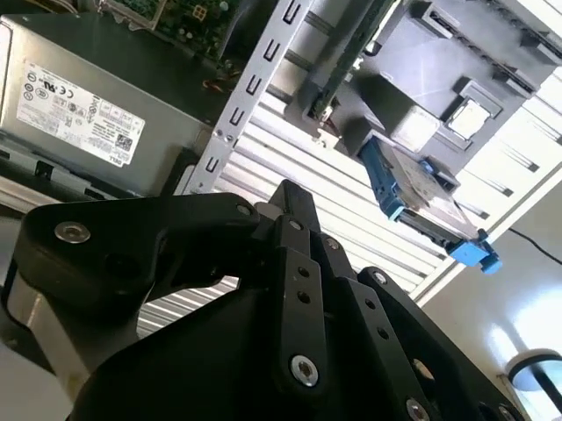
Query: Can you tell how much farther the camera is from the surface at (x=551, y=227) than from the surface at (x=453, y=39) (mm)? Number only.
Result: 1094
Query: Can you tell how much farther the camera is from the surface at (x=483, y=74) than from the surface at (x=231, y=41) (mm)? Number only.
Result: 141
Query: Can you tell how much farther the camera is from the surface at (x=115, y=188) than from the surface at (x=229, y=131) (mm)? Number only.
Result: 38
